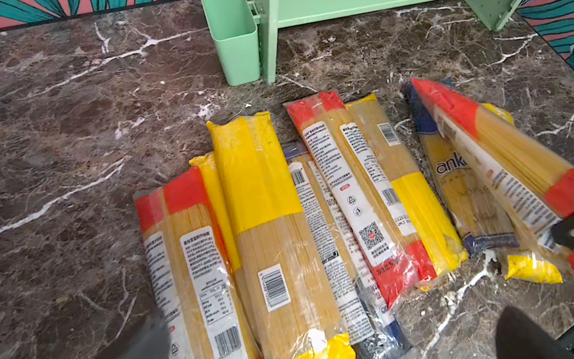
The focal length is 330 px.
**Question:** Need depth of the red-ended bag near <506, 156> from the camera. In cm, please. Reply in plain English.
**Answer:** I'd estimate 32 cm.

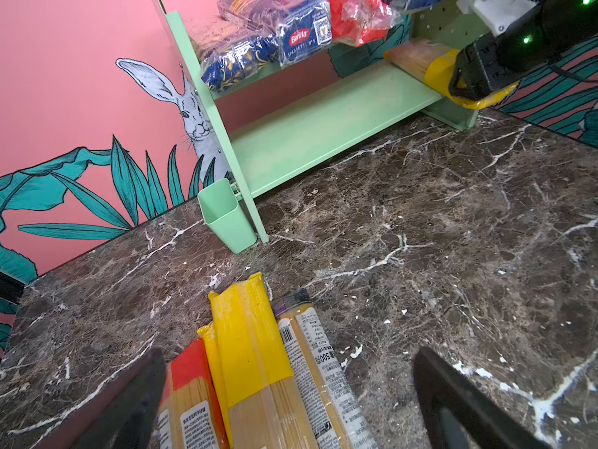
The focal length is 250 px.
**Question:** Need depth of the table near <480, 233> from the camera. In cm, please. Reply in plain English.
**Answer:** I'd estimate 41 cm.

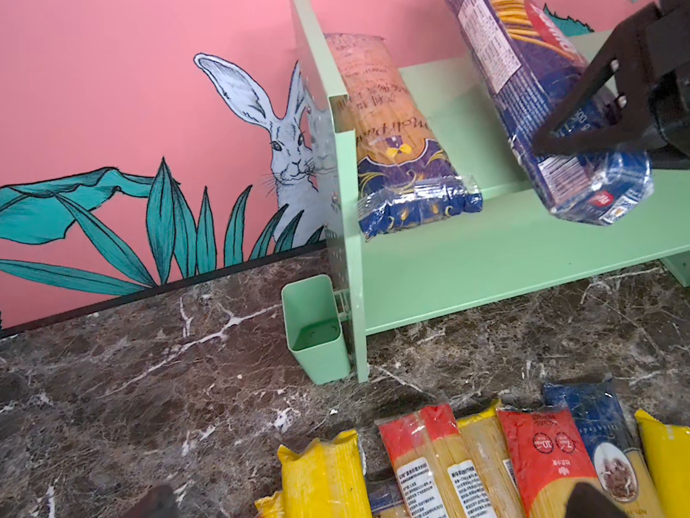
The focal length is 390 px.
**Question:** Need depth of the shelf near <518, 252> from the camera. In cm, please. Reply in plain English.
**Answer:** I'd estimate 45 cm.

